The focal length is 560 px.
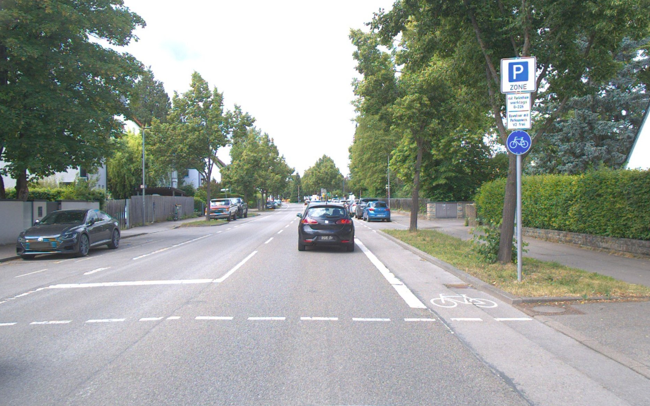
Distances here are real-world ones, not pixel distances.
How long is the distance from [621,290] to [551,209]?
10.5 metres

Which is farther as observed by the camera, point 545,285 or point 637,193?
point 637,193

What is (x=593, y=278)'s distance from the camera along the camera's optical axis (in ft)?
33.2

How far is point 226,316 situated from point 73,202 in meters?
21.9

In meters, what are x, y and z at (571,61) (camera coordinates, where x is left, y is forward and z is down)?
(-5.24, 11.84, -2.87)

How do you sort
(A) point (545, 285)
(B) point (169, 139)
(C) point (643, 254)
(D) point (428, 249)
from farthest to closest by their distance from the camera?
(B) point (169, 139) → (D) point (428, 249) → (C) point (643, 254) → (A) point (545, 285)

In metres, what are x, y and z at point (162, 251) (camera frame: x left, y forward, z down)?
(5.27, 18.18, 1.49)

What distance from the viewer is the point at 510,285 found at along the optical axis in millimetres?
9570

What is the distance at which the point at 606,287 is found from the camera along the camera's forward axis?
8.86m

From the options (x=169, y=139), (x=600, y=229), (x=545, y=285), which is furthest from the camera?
(x=169, y=139)

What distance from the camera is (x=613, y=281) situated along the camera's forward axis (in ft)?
32.0

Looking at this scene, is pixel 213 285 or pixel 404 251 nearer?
pixel 213 285

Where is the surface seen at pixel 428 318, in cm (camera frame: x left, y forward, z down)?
(-137, 740, 147)

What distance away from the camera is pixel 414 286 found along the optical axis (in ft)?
33.5

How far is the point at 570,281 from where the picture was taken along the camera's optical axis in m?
9.62

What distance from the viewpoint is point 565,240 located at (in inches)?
699

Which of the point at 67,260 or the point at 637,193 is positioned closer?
the point at 637,193

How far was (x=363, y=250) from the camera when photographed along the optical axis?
17.3 metres

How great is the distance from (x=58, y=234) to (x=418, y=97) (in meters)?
13.6

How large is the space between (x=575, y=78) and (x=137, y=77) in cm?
1911

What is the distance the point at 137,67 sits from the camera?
22346 mm

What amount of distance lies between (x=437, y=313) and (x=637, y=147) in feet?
78.8

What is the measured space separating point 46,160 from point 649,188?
19048mm
